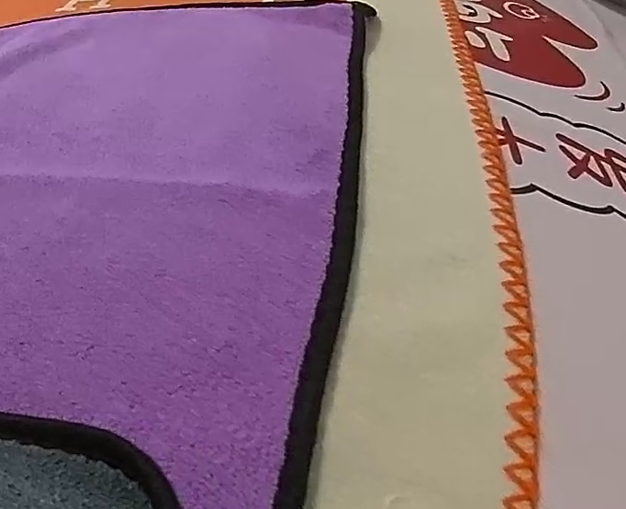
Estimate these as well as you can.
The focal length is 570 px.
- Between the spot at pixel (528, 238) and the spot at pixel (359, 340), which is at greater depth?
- The more distant is the spot at pixel (528, 238).
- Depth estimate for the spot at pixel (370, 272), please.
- I'd estimate 193 mm.
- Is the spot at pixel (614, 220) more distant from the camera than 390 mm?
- No
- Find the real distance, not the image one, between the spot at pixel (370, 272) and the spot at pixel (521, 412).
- Roughly 68 mm.
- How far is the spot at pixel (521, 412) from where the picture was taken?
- 161 mm or so.
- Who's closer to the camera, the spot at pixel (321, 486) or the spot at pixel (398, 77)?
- Should be the spot at pixel (321, 486).
